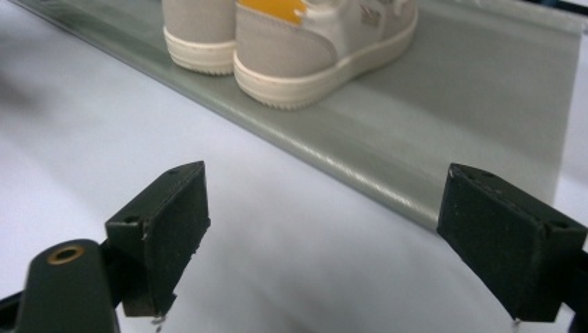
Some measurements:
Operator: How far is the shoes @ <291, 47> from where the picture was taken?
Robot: 157 millimetres from the camera.
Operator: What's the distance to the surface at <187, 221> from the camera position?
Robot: Its depth is about 82 millimetres.
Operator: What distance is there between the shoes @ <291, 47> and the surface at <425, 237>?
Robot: Around 114 millimetres.
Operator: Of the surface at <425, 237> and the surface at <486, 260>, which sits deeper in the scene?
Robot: The surface at <425, 237>, I'd say.
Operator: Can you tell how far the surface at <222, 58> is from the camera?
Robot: 191 millimetres, roughly.
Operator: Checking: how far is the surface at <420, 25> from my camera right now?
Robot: The camera is 260 millimetres from the surface at <420, 25>.
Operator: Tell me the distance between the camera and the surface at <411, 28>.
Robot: Roughly 224 millimetres.
